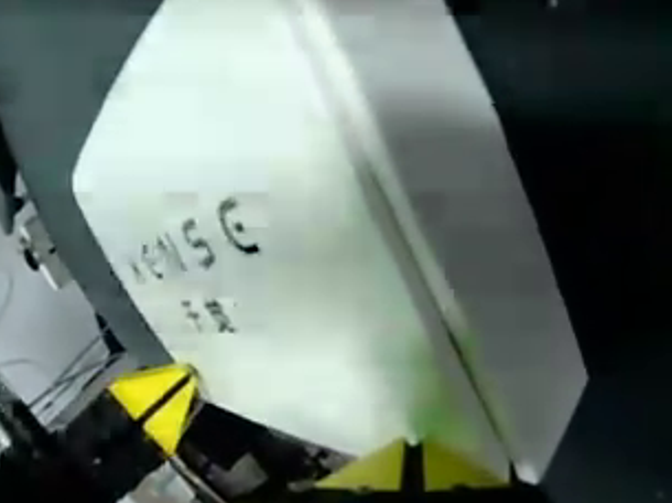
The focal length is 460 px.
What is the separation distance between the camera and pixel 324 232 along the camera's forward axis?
0.090 meters

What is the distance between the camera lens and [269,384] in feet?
0.489

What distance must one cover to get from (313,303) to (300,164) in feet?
0.113

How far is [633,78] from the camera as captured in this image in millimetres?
74

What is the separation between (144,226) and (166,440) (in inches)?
4.53

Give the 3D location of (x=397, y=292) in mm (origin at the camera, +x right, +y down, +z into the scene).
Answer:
(11, 8, 85)

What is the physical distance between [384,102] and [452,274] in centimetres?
3.4

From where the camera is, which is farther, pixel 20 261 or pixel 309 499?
pixel 20 261

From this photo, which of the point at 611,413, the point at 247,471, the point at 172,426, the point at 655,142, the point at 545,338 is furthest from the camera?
the point at 247,471

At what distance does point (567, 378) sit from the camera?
0.109 metres

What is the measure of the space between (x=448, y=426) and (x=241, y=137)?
0.077 meters

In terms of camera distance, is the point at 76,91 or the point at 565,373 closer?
the point at 565,373

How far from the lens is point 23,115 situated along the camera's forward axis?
433mm

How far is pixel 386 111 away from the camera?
0.078 metres

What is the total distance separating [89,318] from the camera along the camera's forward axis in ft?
9.187

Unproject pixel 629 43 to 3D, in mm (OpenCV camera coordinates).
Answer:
(56, -42, 71)

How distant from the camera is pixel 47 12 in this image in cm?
25.1

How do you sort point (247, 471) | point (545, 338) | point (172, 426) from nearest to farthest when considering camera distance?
1. point (545, 338)
2. point (172, 426)
3. point (247, 471)

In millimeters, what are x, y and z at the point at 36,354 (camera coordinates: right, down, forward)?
(-2008, 643, 2534)

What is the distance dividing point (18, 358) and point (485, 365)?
3.243m

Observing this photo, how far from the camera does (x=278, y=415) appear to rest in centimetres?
15.9

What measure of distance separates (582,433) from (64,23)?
354 mm

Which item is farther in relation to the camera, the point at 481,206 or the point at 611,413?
the point at 611,413
